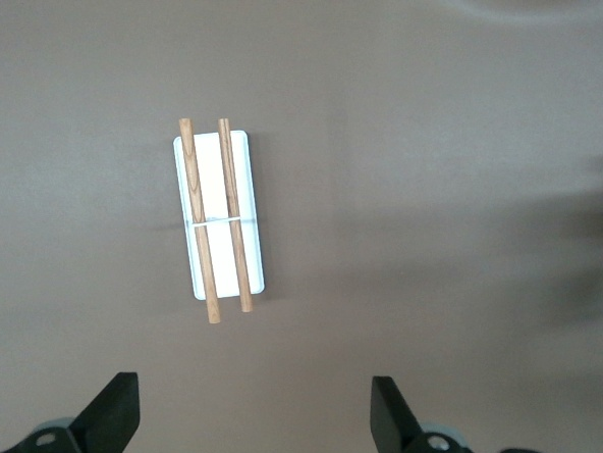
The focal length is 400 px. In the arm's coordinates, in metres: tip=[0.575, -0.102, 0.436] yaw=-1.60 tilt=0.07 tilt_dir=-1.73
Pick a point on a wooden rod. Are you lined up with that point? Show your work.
Wooden rod: pixel (185, 122)
Going straight down, the gripper lands at: (252, 262)
Error right in the picture ≈ -0.071 m
Error up in the picture ≈ 0.178 m
Picture right, in the arm's axes = (cos(yaw), sin(yaw)) = (cos(-1.60), sin(-1.60)) = (-0.029, -1.000)
Picture up, in the arm's axes = (-sin(yaw), cos(yaw)) = (1.000, -0.029)
Move = error right × picture right + error up × picture up = -0.071 × (-0.029, -1.000) + 0.178 × (1.000, -0.029) = (0.180, 0.066) m
Target = tip + move = (0.575, -0.102) + (0.180, 0.066) = (0.755, -0.036) m
Length of the move = √(0.180² + 0.066²) = 0.192 m
Lined up (within 0.02 m)? 0.192 ≥ 0.02, so no
